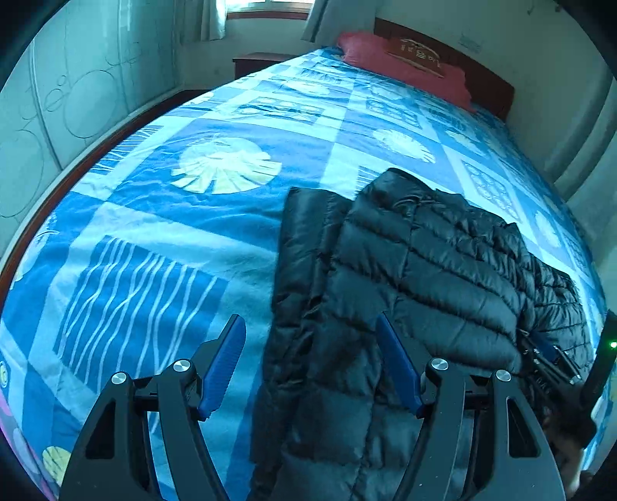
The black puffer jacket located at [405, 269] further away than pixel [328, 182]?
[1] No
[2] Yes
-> 1
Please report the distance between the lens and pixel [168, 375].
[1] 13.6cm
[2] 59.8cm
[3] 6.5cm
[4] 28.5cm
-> 3
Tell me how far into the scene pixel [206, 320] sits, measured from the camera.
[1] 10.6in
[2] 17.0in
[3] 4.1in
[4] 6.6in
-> 4
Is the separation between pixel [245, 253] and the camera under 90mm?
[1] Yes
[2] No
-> 2
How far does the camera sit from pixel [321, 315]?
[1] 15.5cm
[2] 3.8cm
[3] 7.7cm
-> 1
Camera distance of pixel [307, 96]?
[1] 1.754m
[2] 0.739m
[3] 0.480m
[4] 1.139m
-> 3
